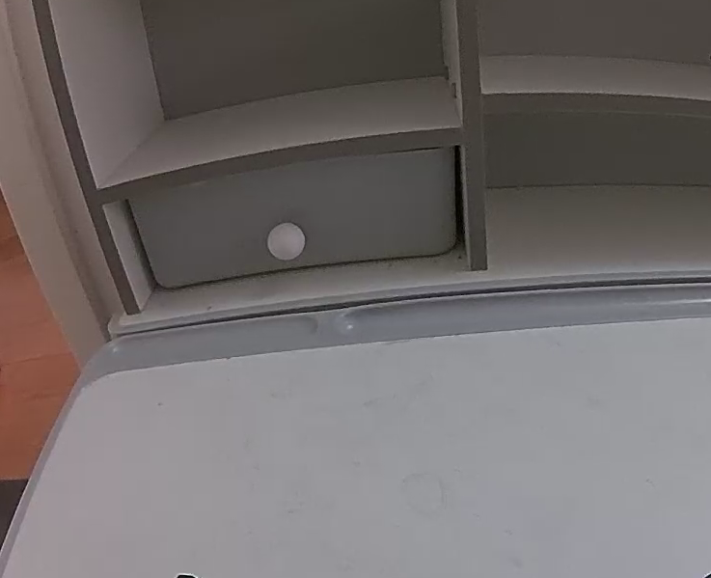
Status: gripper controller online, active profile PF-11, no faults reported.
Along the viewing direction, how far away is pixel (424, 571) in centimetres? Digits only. 21
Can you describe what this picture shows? A pale, mostly bare flat surface with a rounded corner sits in front of a grey and white shelf unit that has empty compartments and one small drawer, with a reddish-brown floor visible at the left.
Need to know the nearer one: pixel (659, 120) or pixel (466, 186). pixel (466, 186)
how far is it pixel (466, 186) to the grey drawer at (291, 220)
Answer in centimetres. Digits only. 12
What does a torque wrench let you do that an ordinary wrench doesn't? It lets you tighten a bolt to a specific, chosen torque.
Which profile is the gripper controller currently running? Profile PF-11
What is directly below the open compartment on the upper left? A closed drawer sits directly under that compartment.
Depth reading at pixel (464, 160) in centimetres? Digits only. 36
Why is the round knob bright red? The round knob is actually white, not red.
